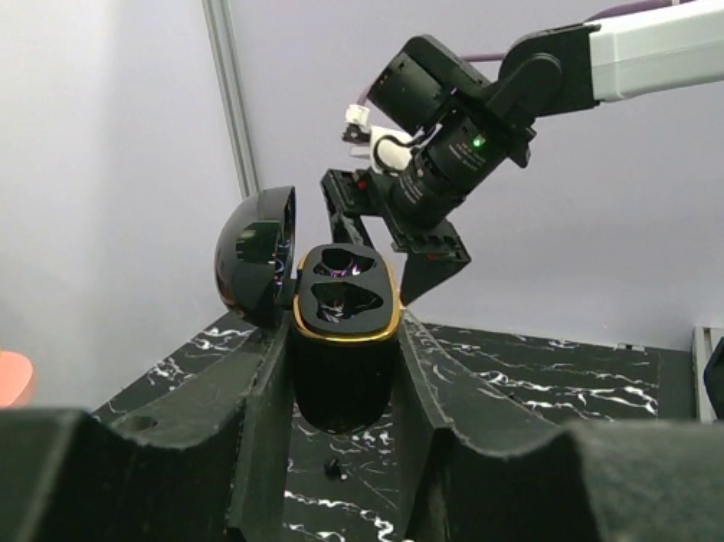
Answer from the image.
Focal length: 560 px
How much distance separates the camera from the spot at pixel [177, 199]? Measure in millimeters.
roughly 897mm

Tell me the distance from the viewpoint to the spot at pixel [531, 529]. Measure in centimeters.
roughly 4.5cm

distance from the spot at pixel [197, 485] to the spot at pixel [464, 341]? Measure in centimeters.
roughly 81.7cm

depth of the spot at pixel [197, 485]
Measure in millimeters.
roughly 49mm

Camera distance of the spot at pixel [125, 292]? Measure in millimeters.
roughly 823mm

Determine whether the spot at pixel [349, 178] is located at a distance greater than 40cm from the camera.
yes

